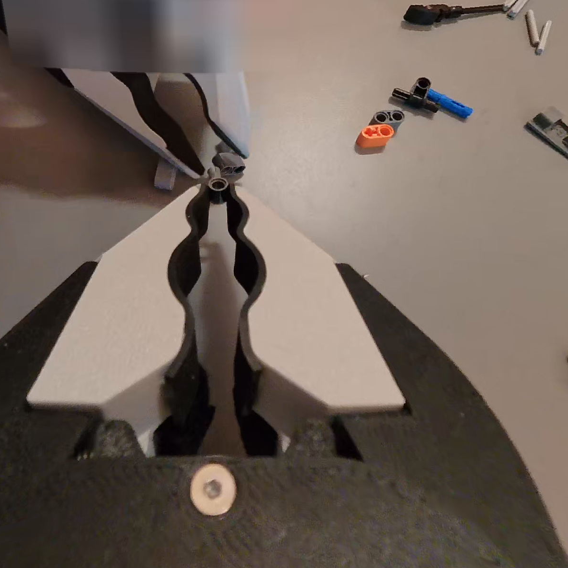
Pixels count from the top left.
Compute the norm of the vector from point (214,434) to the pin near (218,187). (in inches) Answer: About 3.7 in apart.
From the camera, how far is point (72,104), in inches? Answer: 6.7 in.
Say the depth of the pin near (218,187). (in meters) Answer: Looks like 0.136 m.
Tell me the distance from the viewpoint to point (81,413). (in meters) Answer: That's 0.062 m.
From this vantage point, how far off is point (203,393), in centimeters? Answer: 15.5 cm or so.
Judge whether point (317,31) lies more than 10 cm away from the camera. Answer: Yep
